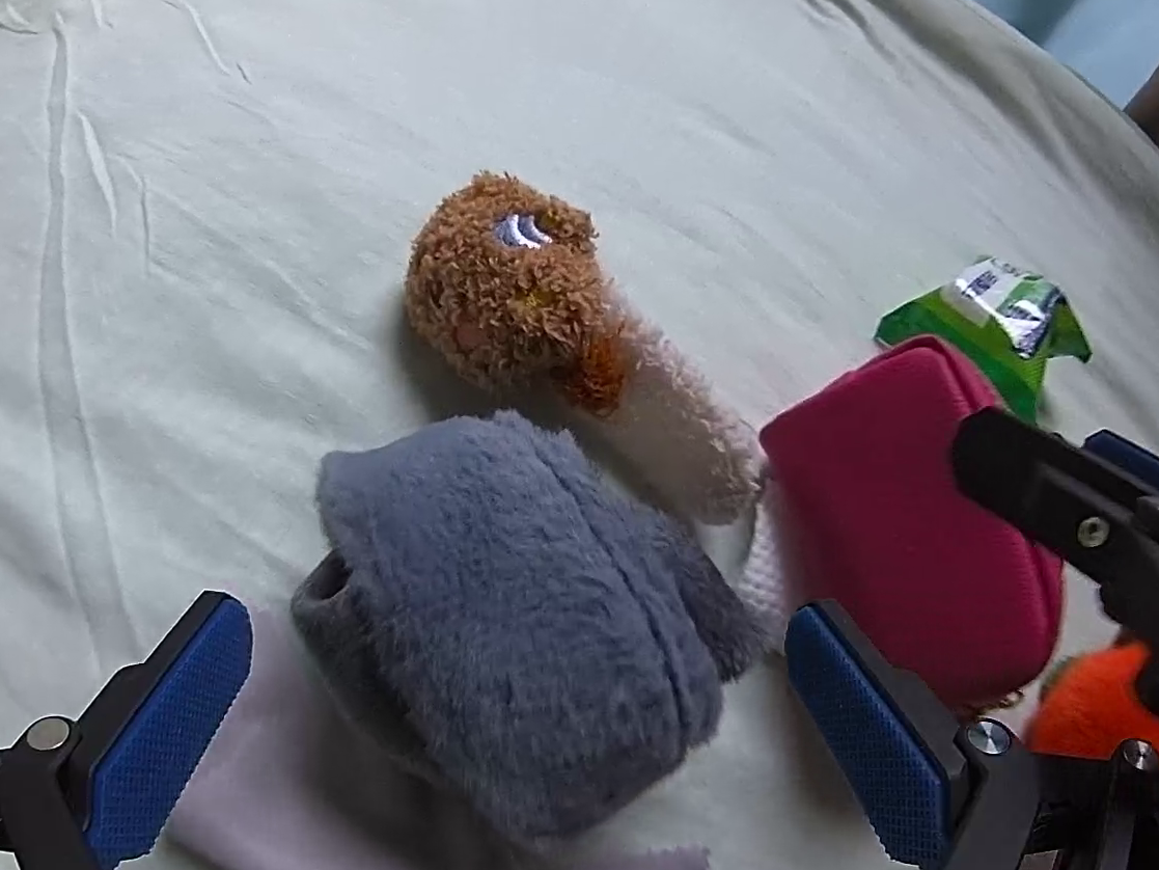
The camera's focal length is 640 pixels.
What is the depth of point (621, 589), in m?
0.09
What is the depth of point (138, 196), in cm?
19.5
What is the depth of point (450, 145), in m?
0.22
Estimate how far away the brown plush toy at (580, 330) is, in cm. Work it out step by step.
Actual size ~ 10.7 cm
Opposite edges: (420, 229), (754, 441)
Size in pixels = sqrt((754 - 420)**2 + (441 - 229)**2) = 396 px
Distance = focal length * actual size / size in pixels = 640 * 10.7 / 396 = 17.3 cm
